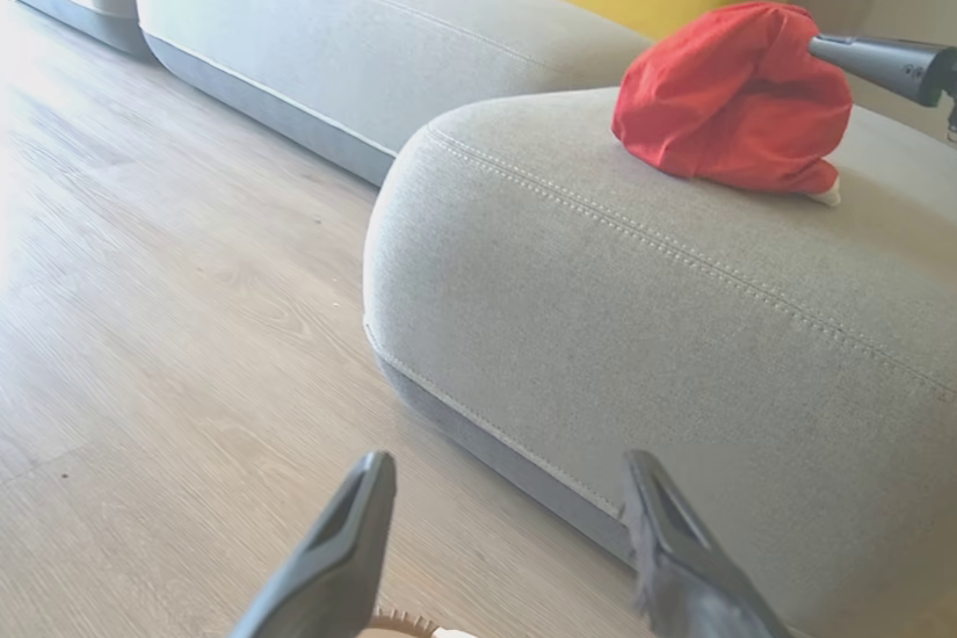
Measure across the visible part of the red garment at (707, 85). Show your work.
Physical span ≈ 15.9 cm
Endpoints: (627, 70), (849, 112)
Apparent span = √((849 - 627)² + (112 - 70)²) = 226 px
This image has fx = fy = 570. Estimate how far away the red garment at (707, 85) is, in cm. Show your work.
Depth = focal length × physical span / apparent span = 570 × 15.9 / 226 = 40.1 cm
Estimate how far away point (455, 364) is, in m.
0.526
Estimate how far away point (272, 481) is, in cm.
57.8
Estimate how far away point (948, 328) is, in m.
0.360
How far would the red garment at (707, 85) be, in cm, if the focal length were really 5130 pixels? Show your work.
Depth = focal length × physical span / apparent span = 5130 × 15.9 / 226 = 360.9 cm
